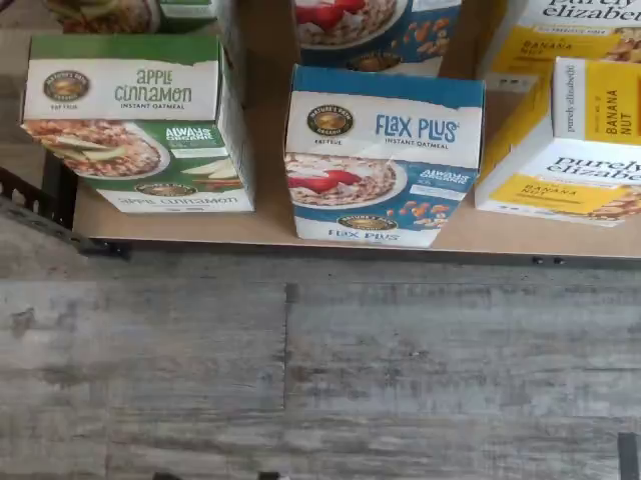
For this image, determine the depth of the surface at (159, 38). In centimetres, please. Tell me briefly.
Around 39.6 cm.

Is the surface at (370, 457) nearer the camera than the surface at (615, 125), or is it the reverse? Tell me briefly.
Closer: the surface at (615, 125)

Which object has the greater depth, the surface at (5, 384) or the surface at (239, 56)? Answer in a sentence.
The surface at (5, 384) is farther.

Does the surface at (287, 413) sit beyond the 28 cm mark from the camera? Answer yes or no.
Yes.

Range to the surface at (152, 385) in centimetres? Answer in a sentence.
It's about 63.0 cm away.

